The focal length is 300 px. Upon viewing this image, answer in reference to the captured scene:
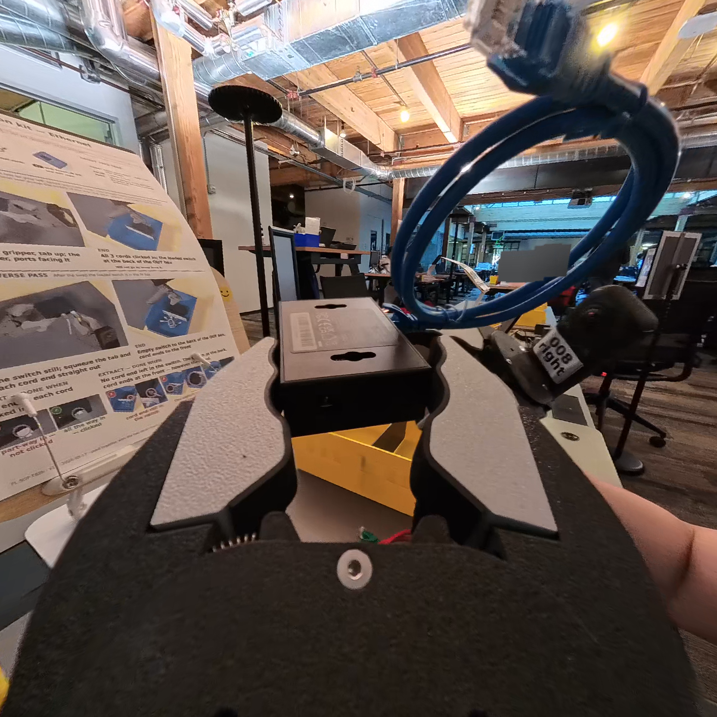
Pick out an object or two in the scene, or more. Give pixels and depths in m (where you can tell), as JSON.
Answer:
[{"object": "instruction board", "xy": [78, 310], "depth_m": 0.327}, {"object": "black switch", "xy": [341, 341], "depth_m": 0.124}, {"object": "coiled blue ethernet cord", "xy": [640, 217]}]

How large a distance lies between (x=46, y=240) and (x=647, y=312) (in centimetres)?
54.8

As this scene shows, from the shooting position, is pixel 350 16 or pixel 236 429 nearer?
pixel 236 429

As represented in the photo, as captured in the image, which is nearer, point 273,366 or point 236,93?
point 273,366

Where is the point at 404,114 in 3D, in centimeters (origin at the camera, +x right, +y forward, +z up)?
(76.3, 493.8, 401.2)

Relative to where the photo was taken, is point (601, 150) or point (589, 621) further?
point (601, 150)

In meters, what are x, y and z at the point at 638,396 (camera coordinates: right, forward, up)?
(1.483, 1.596, -0.199)

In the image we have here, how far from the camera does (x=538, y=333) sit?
65.22 inches

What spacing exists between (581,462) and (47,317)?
817 millimetres

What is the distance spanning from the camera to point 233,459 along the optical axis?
7.2cm

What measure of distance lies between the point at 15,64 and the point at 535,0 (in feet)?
14.521

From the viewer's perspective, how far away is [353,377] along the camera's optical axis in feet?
0.340

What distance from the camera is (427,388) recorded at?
4.43 inches

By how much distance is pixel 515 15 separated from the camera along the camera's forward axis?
2.78 inches

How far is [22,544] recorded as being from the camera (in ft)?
1.227

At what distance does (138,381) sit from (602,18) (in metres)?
5.167

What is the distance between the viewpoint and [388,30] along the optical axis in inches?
83.32

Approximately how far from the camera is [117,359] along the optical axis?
348 mm
